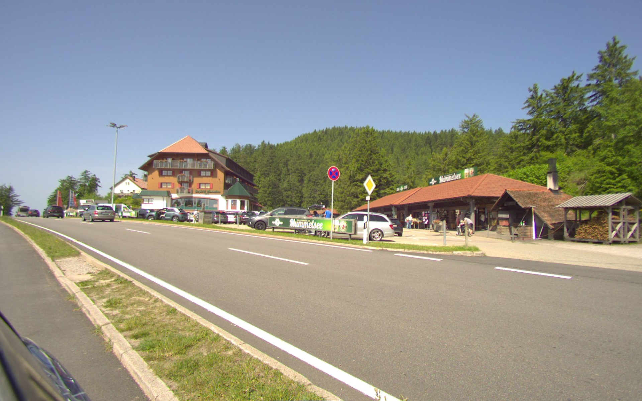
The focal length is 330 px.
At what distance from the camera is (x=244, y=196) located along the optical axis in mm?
77287

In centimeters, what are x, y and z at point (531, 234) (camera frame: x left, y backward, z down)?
(-1590, -2460, 252)

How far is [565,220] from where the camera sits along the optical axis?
921 inches

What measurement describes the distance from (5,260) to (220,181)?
234ft

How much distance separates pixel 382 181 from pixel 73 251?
65.8 metres

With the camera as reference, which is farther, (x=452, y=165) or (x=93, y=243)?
(x=452, y=165)

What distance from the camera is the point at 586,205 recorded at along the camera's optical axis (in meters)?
20.0

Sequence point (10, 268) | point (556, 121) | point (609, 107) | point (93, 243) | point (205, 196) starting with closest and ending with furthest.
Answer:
point (10, 268) → point (93, 243) → point (609, 107) → point (556, 121) → point (205, 196)

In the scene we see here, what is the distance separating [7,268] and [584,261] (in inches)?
661

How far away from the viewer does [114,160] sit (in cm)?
3841

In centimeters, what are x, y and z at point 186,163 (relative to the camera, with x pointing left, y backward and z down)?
(2988, -7716, -803)

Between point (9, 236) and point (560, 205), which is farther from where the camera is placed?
point (560, 205)

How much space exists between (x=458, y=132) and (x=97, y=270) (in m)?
71.4

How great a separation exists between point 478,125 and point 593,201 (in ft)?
166

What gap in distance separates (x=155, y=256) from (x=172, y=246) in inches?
89.9

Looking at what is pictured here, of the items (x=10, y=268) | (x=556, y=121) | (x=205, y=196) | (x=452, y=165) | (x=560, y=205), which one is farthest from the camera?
(x=205, y=196)

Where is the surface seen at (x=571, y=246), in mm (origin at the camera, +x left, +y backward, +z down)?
(-14505, -18910, 2589)

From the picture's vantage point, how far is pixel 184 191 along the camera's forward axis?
7727cm

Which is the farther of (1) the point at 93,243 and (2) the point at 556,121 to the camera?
(2) the point at 556,121

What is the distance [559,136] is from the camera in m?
53.2

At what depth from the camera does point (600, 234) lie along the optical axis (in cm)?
1947

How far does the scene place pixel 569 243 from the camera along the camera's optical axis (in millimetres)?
20398

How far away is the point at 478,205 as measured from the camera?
30510 mm
